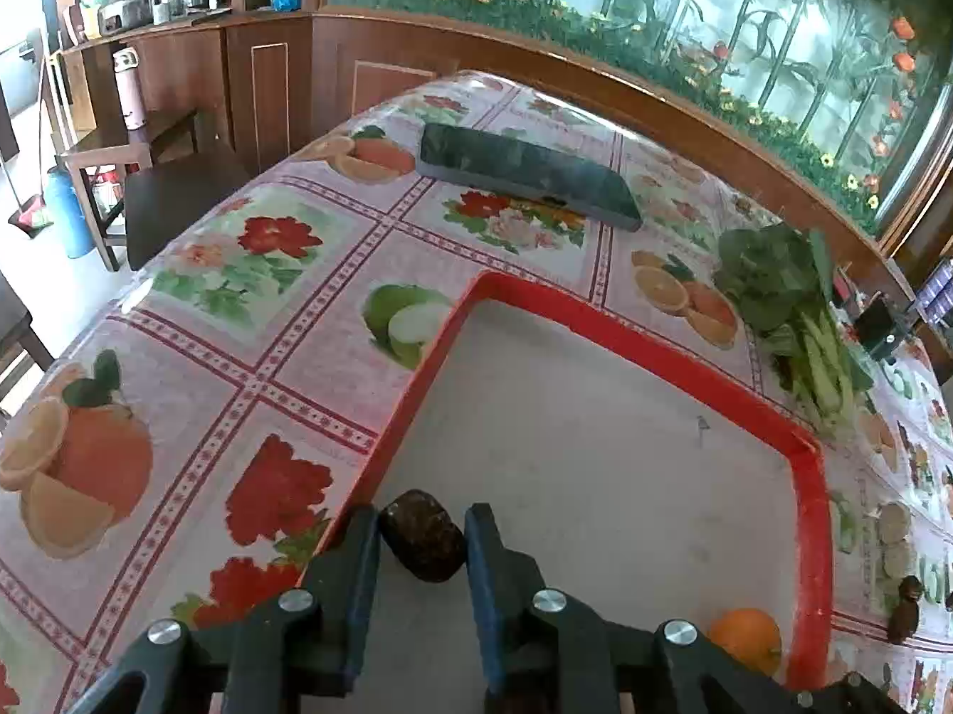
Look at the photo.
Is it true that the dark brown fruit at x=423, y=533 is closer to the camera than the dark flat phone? Yes.
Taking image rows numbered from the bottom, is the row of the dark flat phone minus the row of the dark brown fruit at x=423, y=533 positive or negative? Positive.
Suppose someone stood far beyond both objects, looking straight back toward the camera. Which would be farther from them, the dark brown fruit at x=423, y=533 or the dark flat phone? The dark brown fruit.
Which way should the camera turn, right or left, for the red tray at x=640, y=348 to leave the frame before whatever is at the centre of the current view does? Left.
